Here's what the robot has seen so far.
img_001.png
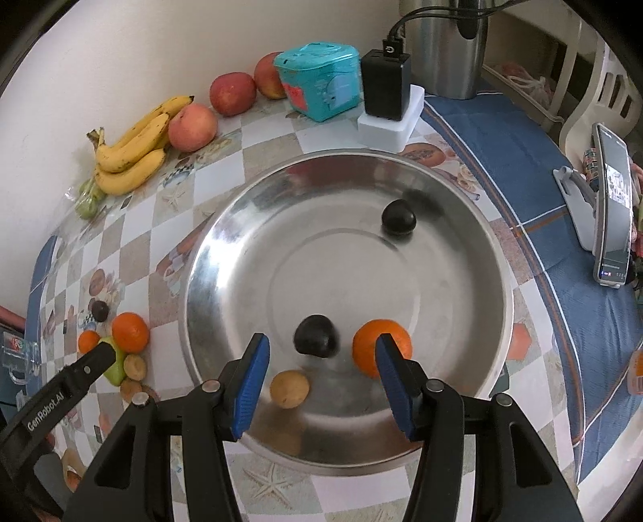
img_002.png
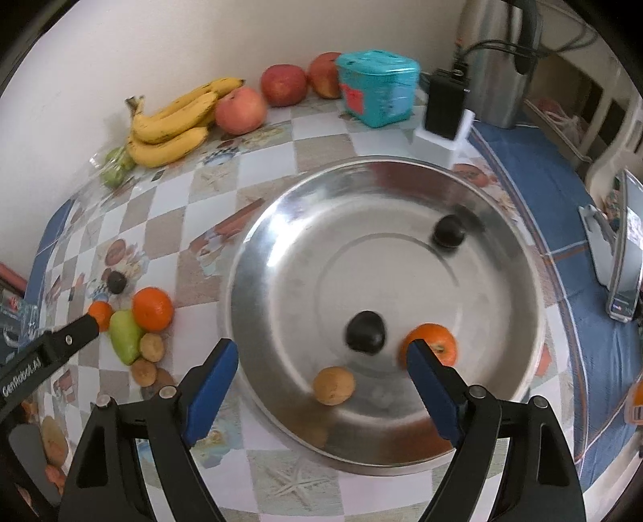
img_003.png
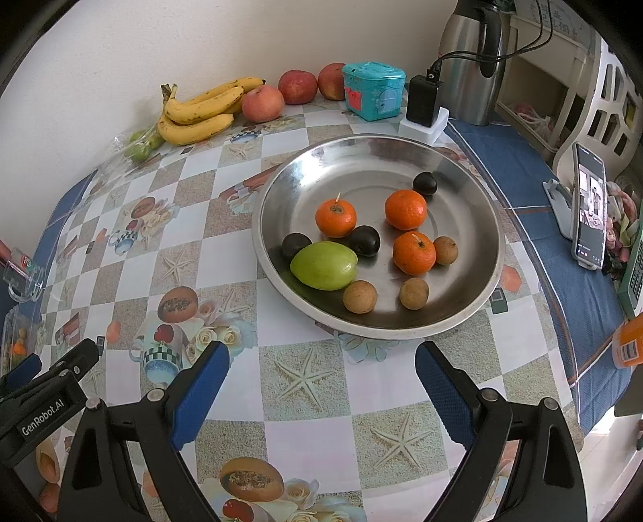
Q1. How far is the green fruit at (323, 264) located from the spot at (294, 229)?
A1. Taking depth into account, the green fruit at (323, 264) and the spot at (294, 229) are 0.070 metres apart.

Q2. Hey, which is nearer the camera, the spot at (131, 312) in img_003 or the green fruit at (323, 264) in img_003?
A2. For the spot at (131, 312) in img_003 versus the green fruit at (323, 264) in img_003, closer to the camera is the green fruit at (323, 264) in img_003.

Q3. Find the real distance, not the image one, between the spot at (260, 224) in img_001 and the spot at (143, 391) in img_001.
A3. The spot at (260, 224) in img_001 and the spot at (143, 391) in img_001 are 0.202 metres apart.

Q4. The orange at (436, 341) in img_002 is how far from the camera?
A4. The orange at (436, 341) in img_002 is at a depth of 0.131 metres.

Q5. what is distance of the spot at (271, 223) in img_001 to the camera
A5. The camera sees the spot at (271, 223) in img_001 at a depth of 0.204 metres.

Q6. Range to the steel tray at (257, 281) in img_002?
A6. The steel tray at (257, 281) in img_002 has a depth from the camera of 0.181 metres.

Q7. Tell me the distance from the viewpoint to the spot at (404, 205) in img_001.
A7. The spot at (404, 205) in img_001 appears at a camera distance of 0.169 metres.

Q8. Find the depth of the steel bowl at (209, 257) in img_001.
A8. From the look of it, the steel bowl at (209, 257) in img_001 is 0.182 metres from the camera.

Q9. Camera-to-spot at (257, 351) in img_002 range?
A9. From the lens, the spot at (257, 351) in img_002 is about 0.159 metres away.

